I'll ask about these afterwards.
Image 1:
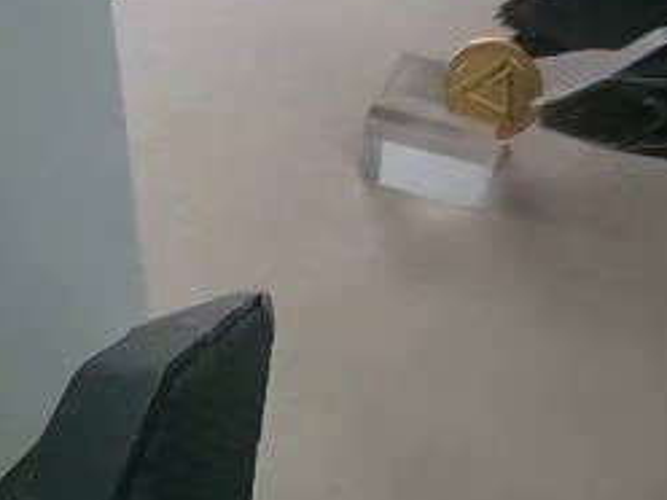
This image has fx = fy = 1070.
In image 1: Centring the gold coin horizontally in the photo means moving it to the left.
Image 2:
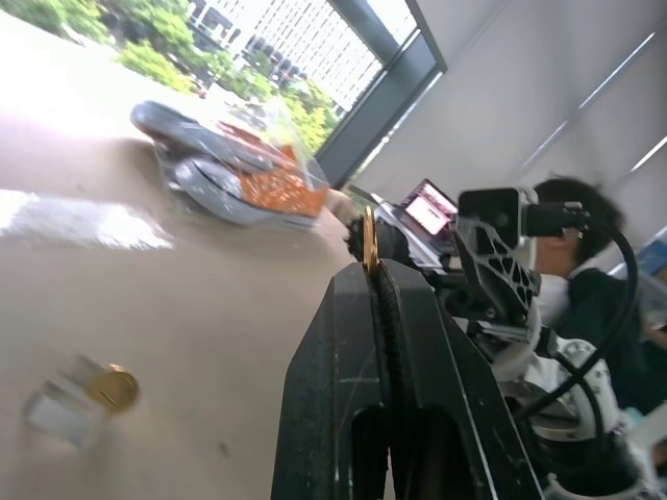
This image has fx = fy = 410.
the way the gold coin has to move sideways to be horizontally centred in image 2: right.
